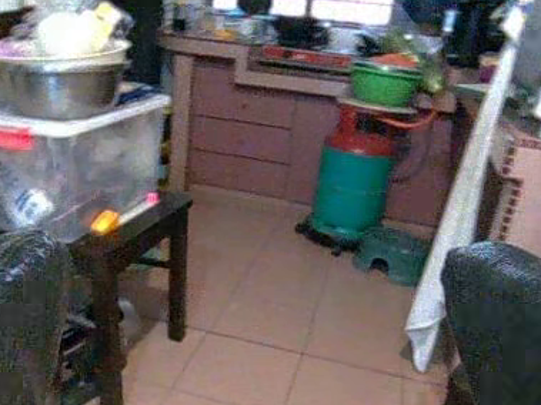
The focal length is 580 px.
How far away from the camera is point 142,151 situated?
132.8 cm

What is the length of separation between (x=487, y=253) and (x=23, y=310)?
0.07m

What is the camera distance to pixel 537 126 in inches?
46.13

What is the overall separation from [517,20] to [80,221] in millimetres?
975

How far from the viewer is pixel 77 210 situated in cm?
113.8

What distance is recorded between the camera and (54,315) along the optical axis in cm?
9.5

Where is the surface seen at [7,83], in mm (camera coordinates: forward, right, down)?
(1106, -506, -229)

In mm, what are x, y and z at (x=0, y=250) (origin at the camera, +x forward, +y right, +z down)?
(84, -40, 7)

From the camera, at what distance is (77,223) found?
1147 millimetres

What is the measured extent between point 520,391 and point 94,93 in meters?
1.13

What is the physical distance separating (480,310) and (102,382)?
4.239 feet

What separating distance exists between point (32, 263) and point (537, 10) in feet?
4.07

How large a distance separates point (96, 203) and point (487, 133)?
839mm

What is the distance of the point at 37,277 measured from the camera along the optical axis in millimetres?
83

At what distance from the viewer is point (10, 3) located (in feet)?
4.52

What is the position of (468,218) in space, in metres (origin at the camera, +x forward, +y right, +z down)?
(1.350, 0.442, 0.039)

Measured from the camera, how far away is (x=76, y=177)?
3.628 feet

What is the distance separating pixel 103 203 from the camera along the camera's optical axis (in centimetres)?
122.1
